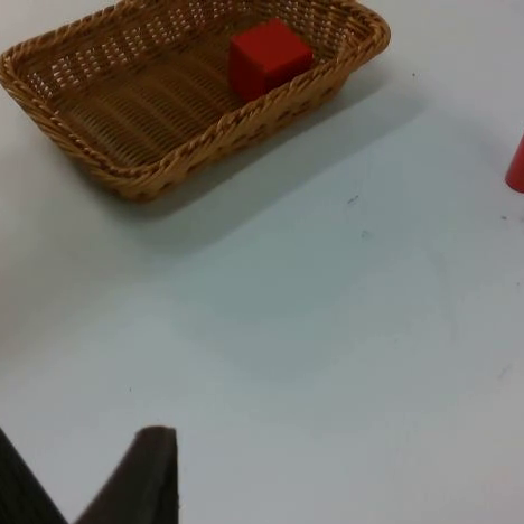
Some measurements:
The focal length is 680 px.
(1) A vertical line starts at the photo's centre and slides sideways. To reach a side edge without ever crossing the basket seen at column 128, row 89, which way should it slide, left or right?
Solution: Right.
(2) Which side edge of the image, left or right, would the basket seen at column 128, row 89 reach if pushed sideways along the longest route out?
Solution: Right.
